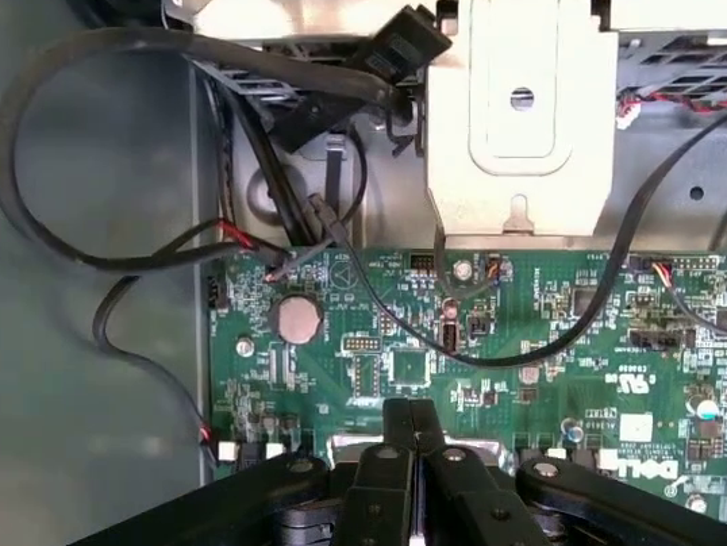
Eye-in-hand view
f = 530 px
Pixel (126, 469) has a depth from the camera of 177 millimetres.
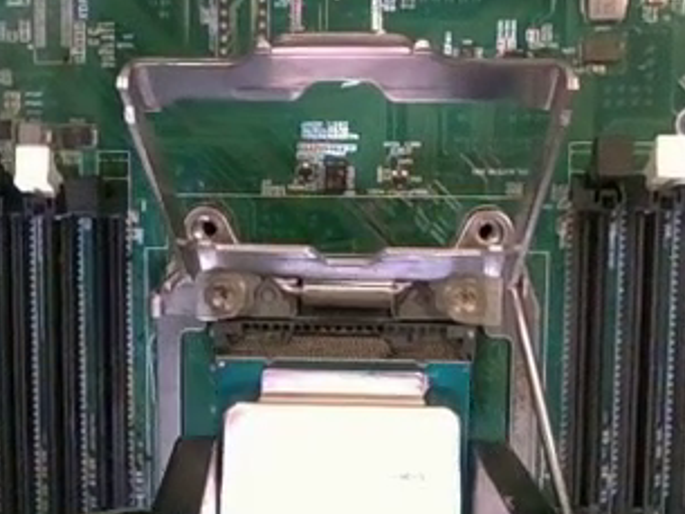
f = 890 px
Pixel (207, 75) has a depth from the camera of 118 millimetres.
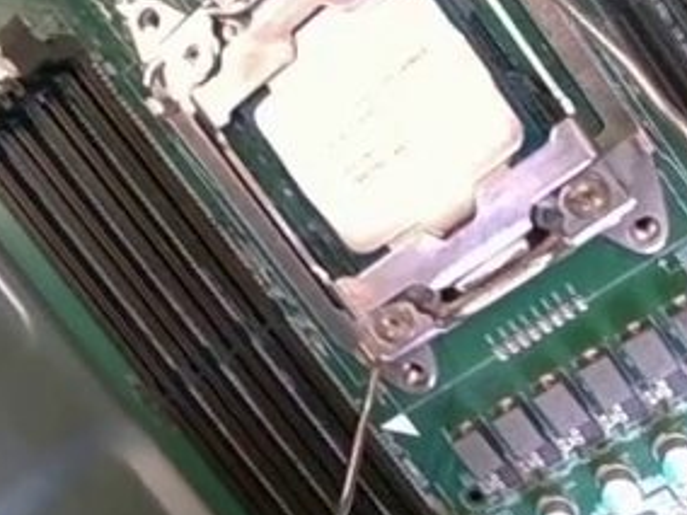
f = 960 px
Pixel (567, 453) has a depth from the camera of 212 millimetres.
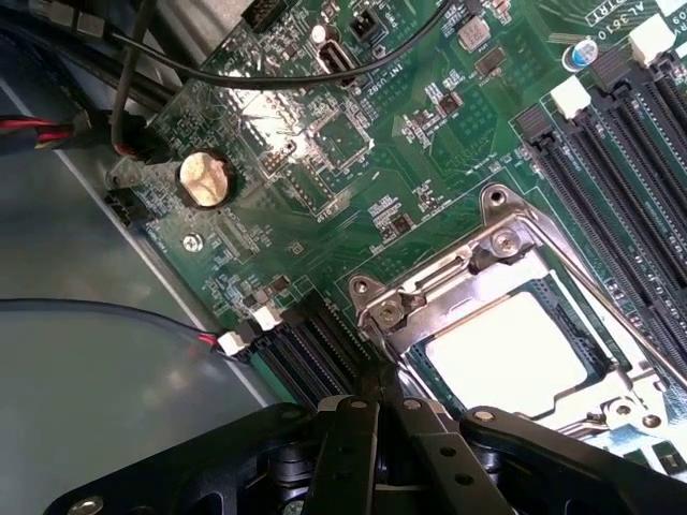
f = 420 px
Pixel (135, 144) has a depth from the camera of 146 millimetres.
